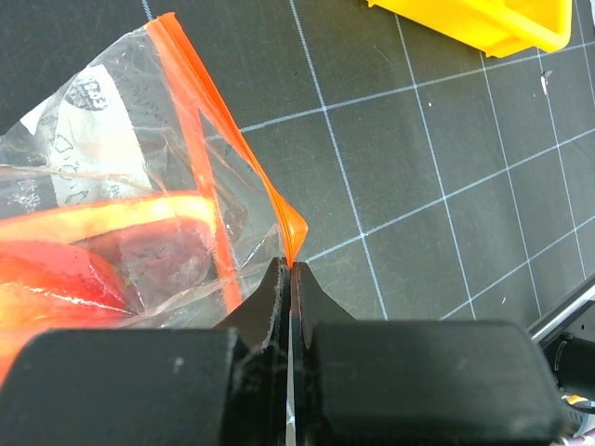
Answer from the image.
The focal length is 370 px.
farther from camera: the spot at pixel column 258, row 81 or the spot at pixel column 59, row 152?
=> The spot at pixel column 258, row 81, by depth.
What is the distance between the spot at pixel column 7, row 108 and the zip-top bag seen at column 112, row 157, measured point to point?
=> About 2.2 inches apart.
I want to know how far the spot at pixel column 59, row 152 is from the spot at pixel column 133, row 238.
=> 2.7 inches or so.
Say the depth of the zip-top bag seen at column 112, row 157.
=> Roughly 8.9 inches.
